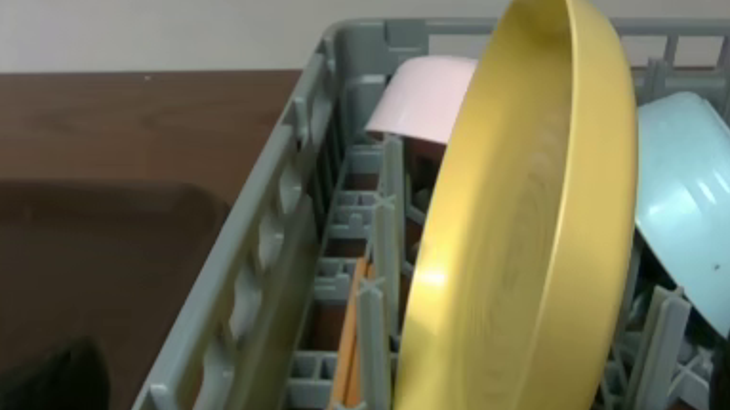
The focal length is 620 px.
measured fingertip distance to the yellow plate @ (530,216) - 5.7 in
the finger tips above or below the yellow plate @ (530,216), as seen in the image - below
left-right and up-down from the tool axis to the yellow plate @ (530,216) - 1.9 in to the right, 1.8 in down
